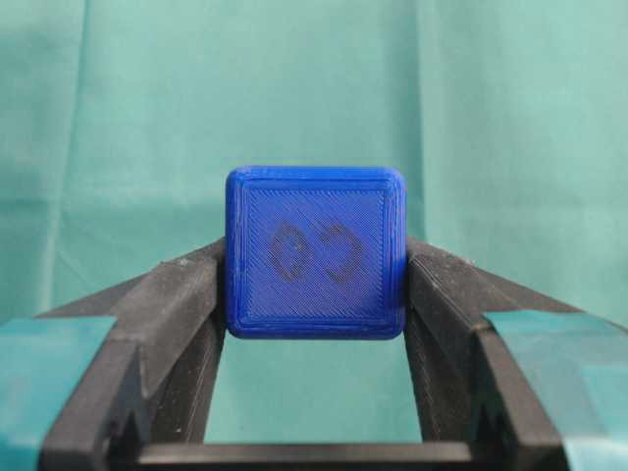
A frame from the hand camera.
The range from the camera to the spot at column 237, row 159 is 0.418 m.
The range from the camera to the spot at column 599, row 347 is 0.092 m.
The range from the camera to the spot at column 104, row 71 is 0.430 m.
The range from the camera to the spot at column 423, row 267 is 0.137 m.
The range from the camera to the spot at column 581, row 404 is 0.089 m.
